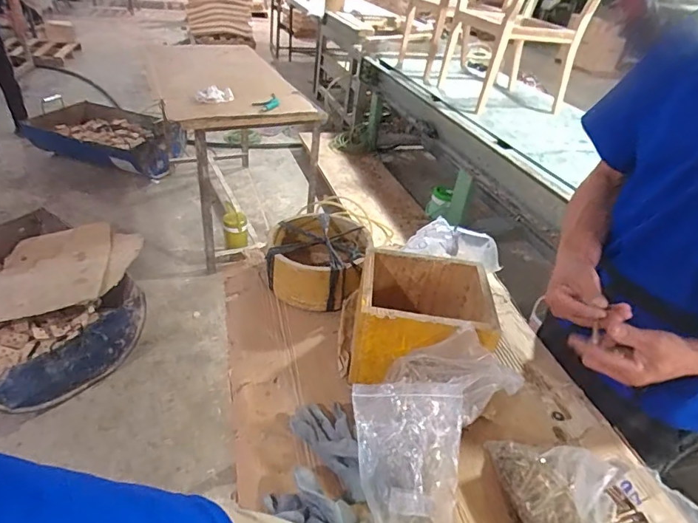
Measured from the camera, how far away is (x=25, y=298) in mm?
1774

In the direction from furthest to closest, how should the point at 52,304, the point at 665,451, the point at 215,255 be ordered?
the point at 215,255
the point at 52,304
the point at 665,451

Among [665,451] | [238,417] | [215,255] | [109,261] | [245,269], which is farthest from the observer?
[215,255]

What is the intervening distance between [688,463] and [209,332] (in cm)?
196.8

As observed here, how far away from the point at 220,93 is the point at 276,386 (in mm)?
1675

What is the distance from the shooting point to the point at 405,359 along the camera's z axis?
0.71 metres

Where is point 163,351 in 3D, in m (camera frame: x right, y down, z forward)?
(-0.812, 0.395, 1.906)

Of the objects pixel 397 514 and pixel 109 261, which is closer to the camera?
pixel 397 514

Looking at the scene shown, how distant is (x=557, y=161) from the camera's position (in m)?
2.26

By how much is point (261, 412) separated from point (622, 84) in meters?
0.86

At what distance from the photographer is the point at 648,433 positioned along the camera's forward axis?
2.626 ft

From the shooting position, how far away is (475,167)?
8.349 feet

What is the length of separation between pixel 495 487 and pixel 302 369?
0.35 meters

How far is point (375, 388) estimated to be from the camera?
2.033 ft

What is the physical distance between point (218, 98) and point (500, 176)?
1421 millimetres

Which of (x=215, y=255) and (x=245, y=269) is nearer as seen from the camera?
(x=245, y=269)

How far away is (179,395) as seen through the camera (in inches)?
68.80

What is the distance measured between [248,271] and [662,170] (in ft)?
2.56

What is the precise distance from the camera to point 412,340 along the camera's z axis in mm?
717

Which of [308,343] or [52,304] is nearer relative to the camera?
[308,343]

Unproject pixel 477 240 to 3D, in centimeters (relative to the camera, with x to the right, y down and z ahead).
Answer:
(27.5, -4.5, 100.2)

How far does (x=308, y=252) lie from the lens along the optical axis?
1.09 metres

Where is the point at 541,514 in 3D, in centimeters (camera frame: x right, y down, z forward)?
(25.3, 33.6, 61.9)
